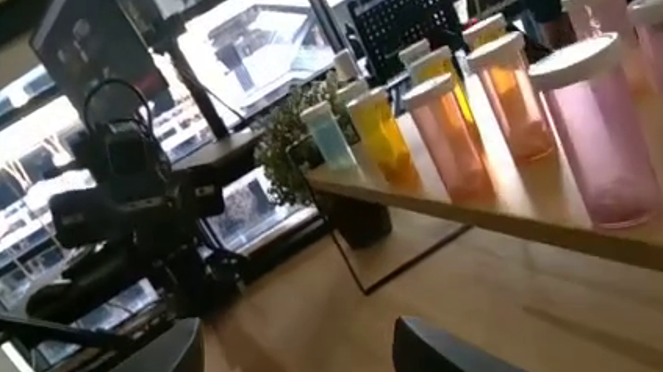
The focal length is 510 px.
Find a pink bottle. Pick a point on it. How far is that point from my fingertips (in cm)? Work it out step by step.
Where the fingertips would meet: at (308, 336), depth ≈ 10.9 cm
Pink bottle: at (577, 77), depth ≈ 17.1 cm
Forward = object depth - fingertip depth = 17.1 - 10.9 = 6.2 cm
Right of the fingertips ≈ 9.8 cm
Down from the fingertips ≈ -7.7 cm
Straight-line distance = sqrt(forward^2 + right^2 + down^2) = sqrt(6.2^2 + 9.8^2 + (-7.7)^2) = 13.9 cm
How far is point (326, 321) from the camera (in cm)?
54.0
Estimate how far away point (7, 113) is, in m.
3.43
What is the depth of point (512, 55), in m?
0.25
